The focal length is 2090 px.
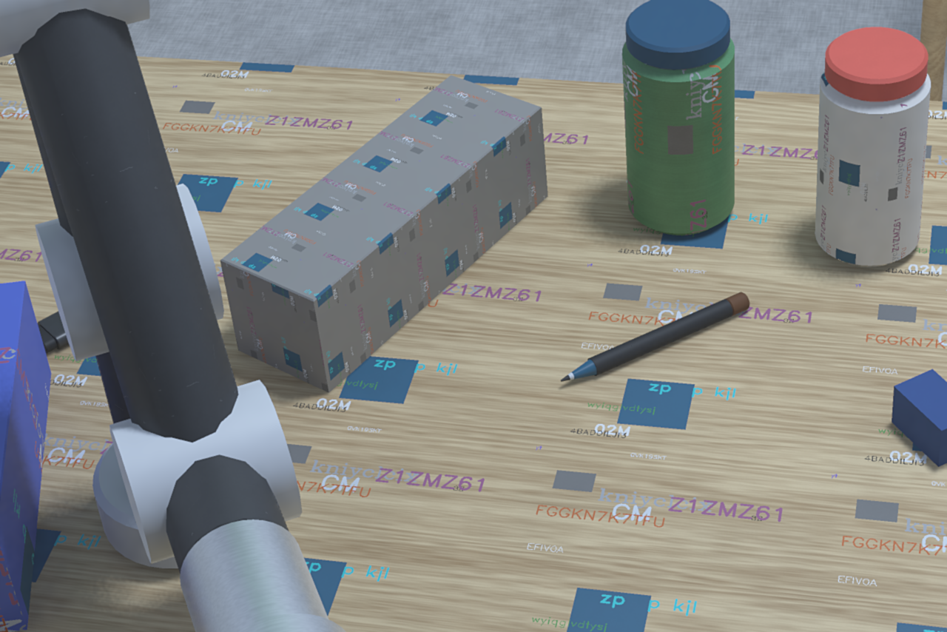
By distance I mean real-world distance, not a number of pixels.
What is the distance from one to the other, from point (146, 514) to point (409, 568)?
0.17 m

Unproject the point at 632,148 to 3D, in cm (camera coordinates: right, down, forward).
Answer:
(9.3, -9.9, 123.0)

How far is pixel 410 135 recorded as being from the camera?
4.065 feet

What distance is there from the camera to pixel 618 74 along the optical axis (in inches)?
101.79

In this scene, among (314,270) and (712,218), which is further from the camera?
(712,218)

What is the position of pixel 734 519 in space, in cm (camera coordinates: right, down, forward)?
(13.4, 10.4, 107.4)

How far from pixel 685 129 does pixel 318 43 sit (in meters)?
1.55

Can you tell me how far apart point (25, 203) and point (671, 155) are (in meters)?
0.42

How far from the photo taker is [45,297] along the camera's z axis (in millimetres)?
1259

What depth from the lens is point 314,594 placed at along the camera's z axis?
0.89m

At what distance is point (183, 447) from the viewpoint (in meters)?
0.95

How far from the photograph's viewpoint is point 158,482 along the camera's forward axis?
0.95 metres

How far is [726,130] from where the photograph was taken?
3.984 feet

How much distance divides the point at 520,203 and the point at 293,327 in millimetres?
188

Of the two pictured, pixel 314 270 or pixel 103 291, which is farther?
pixel 314 270

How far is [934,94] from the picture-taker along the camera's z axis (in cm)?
229.2

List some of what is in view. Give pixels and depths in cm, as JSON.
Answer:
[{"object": "box", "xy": [385, 232], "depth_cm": 116.9}, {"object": "jar", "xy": [679, 115], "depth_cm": 119.2}]

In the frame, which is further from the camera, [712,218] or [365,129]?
[365,129]
